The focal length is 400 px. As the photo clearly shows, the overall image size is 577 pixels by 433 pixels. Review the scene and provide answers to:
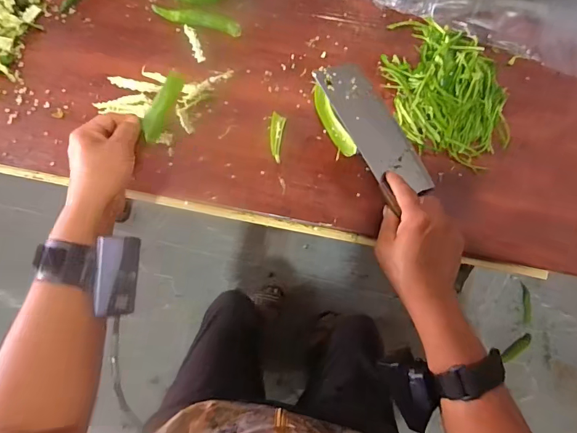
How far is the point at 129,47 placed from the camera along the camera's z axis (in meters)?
0.558

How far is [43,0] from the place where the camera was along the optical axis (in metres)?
0.580

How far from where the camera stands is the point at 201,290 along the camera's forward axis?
46.98 inches

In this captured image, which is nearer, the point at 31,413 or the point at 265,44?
the point at 31,413

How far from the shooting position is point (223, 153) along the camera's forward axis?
0.500 meters

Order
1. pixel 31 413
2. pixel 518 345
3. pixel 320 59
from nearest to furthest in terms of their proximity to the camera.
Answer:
pixel 31 413
pixel 320 59
pixel 518 345

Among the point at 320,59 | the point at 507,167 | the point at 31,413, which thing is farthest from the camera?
the point at 320,59

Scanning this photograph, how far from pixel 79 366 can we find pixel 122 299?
64mm

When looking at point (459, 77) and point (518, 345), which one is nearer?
point (459, 77)

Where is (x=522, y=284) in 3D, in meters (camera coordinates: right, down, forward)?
(0.707, 0.203, 1.219)

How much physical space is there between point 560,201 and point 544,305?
77.0 cm

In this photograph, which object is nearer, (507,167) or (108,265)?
(108,265)

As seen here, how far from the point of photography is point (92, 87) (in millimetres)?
532

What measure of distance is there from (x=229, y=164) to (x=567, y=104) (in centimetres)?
45.4

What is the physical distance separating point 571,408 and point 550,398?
5.1cm

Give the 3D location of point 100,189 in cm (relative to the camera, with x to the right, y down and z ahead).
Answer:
(-17.3, -2.5, 37.3)

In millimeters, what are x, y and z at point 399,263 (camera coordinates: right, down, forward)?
(108, 45, 391)

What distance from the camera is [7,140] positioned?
19.59 inches

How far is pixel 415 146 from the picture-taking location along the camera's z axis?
0.506 metres

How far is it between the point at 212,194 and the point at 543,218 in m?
0.396

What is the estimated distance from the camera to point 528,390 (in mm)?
1096

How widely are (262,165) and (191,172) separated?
0.086 metres

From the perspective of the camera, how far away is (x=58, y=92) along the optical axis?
1.726ft
